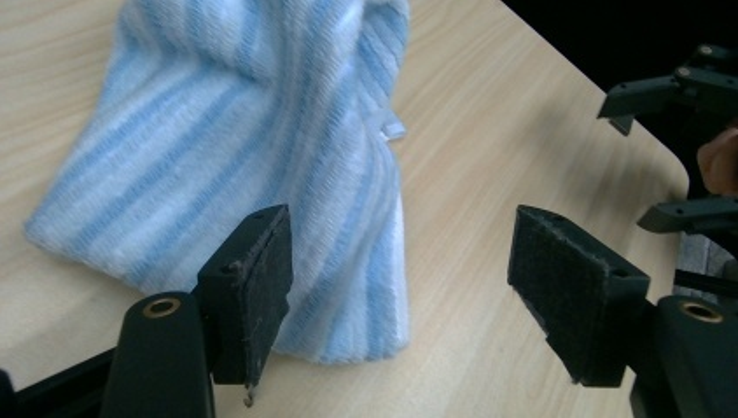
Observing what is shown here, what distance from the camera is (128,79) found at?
155 mm

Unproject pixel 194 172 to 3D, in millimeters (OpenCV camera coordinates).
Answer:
(-64, -13, 139)

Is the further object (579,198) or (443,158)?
(579,198)

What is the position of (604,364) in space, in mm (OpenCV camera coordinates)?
(44, 29, 71)

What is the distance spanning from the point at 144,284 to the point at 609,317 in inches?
5.24

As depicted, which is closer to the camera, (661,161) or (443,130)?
(443,130)

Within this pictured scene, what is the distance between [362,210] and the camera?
0.131m

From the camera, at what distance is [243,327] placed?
0.069 metres

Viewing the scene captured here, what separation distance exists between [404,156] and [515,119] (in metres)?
0.113

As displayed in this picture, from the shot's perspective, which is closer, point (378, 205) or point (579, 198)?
point (378, 205)

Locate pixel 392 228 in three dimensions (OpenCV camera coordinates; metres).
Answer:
(0.010, 0.008, 0.167)

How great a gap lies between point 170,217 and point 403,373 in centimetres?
11.4

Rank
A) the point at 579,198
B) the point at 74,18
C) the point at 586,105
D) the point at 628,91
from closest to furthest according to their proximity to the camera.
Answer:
the point at 74,18, the point at 628,91, the point at 579,198, the point at 586,105

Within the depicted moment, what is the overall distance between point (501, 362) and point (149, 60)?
0.210m

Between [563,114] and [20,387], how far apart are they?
36.3 cm

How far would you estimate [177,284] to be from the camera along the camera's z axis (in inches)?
5.00

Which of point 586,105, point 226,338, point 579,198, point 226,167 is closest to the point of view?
point 226,338

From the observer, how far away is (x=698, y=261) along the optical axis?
1435mm

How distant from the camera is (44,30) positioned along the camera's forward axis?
177mm

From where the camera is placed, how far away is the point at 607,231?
0.877ft

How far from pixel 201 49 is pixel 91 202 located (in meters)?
0.066

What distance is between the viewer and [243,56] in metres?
0.139

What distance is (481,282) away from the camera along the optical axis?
0.205m
